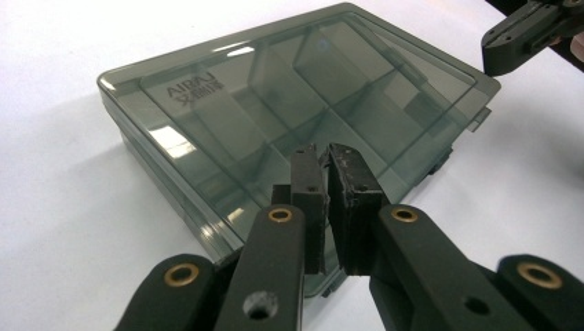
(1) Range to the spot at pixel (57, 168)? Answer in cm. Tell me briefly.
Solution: The spot at pixel (57, 168) is at a depth of 15.5 cm.
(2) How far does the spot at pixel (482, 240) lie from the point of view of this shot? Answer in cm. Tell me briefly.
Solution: The distance between the lens and the spot at pixel (482, 240) is 22.2 cm.
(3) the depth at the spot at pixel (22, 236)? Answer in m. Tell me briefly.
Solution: The camera sees the spot at pixel (22, 236) at a depth of 0.137 m.
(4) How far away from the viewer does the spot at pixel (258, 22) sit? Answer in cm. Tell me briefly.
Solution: The camera is separated from the spot at pixel (258, 22) by 26.9 cm.
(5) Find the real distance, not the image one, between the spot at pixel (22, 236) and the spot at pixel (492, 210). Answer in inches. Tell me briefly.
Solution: The distance from the spot at pixel (22, 236) to the spot at pixel (492, 210) is 12.0 in.
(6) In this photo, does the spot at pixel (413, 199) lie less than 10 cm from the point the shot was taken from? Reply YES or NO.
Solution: NO
